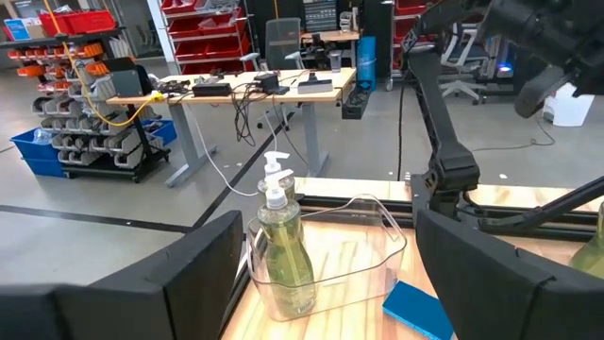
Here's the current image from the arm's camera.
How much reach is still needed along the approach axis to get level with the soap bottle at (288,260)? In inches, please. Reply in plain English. Projected onto the approach axis, the distance from the fingertips to the soap bottle at (288,260) comes to 11.4 in.
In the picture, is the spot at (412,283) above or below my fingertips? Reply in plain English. In the picture, the spot at (412,283) is below the fingertips.
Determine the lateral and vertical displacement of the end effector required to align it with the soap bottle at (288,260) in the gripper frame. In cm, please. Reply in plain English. Aligning the claw with the soap bottle at (288,260) in the tool frame takes 3.6 cm left and 22.4 cm down.
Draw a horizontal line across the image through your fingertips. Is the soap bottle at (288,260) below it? Yes.
